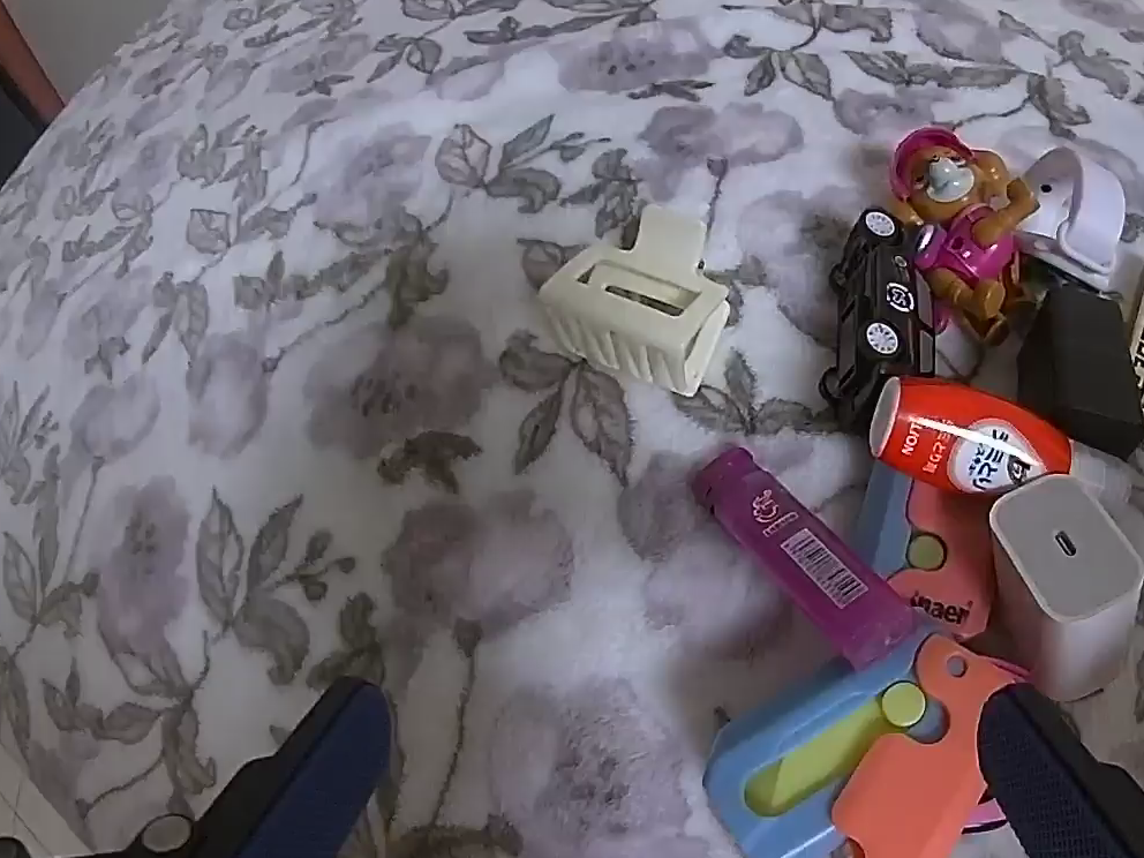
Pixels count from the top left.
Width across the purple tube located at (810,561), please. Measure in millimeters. 18
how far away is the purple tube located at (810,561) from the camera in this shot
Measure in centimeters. 17.0
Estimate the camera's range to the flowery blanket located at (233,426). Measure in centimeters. 23.7
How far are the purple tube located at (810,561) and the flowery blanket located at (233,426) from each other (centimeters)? 21.9
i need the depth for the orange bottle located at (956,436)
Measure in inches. 6.5
